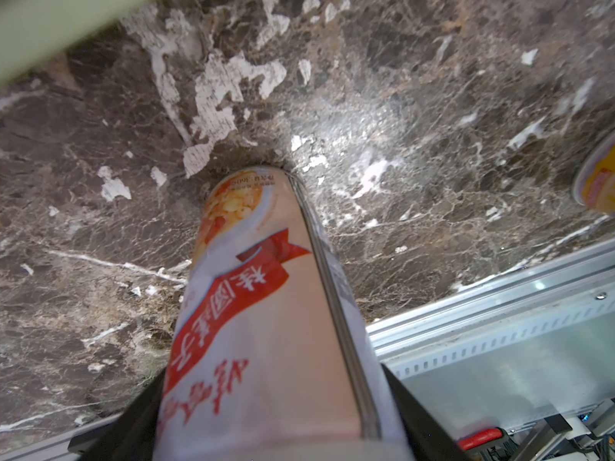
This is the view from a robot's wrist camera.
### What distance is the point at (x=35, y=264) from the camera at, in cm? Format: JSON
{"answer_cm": 13}

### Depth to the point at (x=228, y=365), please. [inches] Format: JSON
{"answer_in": 2}

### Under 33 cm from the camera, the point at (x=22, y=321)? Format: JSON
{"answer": true}

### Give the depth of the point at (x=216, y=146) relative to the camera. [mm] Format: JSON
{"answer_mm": 123}

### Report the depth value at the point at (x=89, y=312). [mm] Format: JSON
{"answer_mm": 164}

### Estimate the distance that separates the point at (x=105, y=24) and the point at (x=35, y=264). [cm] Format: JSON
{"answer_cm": 13}

